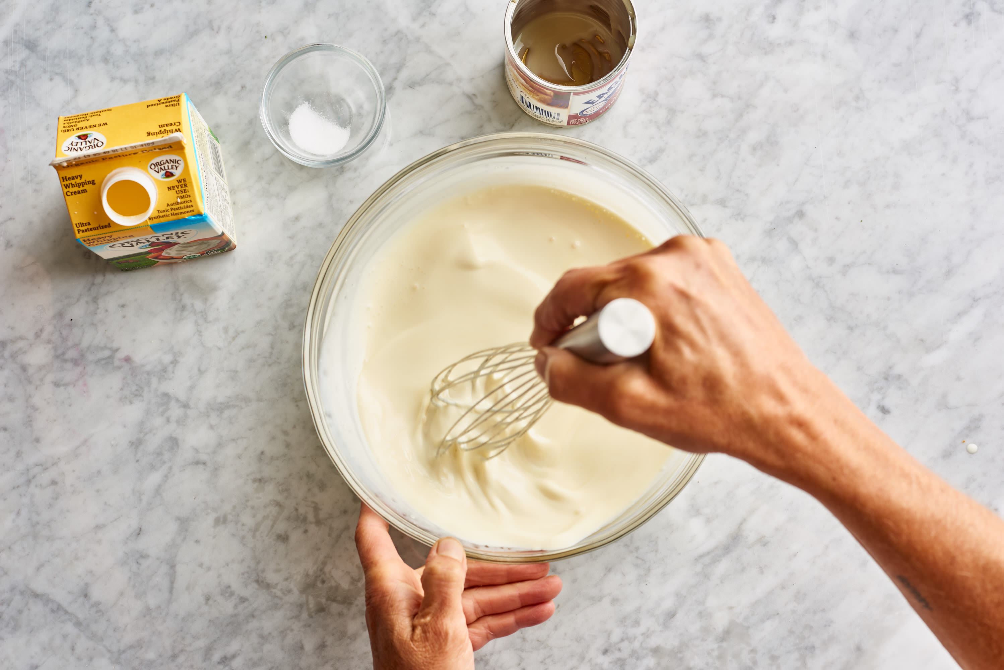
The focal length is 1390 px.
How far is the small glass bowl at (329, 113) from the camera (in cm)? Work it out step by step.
Opposite edges: (260, 105), (385, 105)
Actual span: about 7.3 cm
Apparent span = 385 - 260 = 125 px
Depth = focal length * actual span / apparent span = 1390 * 7.3 / 125 = 81.2 cm
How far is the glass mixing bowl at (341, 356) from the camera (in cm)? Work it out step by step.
Opposite edges: (502, 132), (502, 561)
Actual span: about 24.2 cm
Apparent span = 561 - 132 = 429 px
Depth = focal length * actual span / apparent span = 1390 * 24.2 / 429 = 78.4 cm
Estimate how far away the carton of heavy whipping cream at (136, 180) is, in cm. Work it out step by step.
Opposite edges: (65, 200), (224, 169)
Actual span: about 8.9 cm
Apparent span = sqrt((224 - 65)^2 + (200 - 169)^2) = 162 px
Depth = focal length * actual span / apparent span = 1390 * 8.9 / 162 = 76.4 cm
